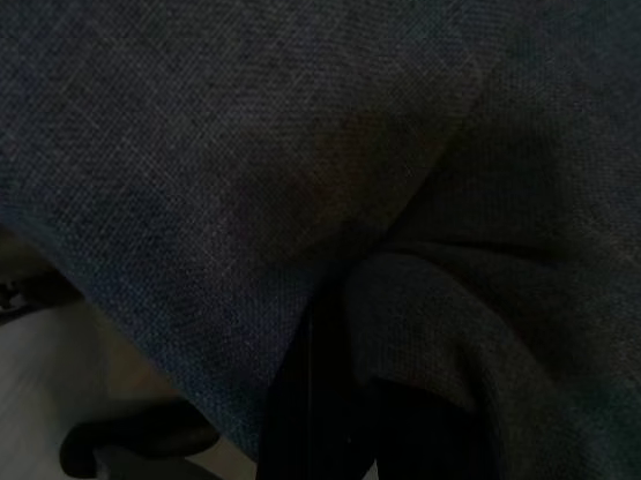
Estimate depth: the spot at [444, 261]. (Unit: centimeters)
8.1 centimeters

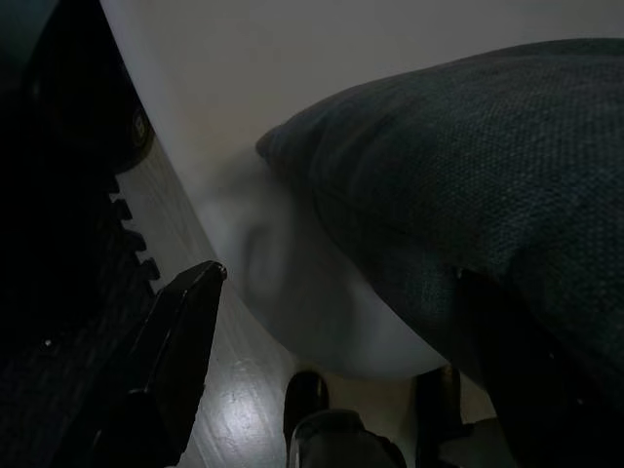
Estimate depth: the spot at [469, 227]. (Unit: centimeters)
8.4 centimeters

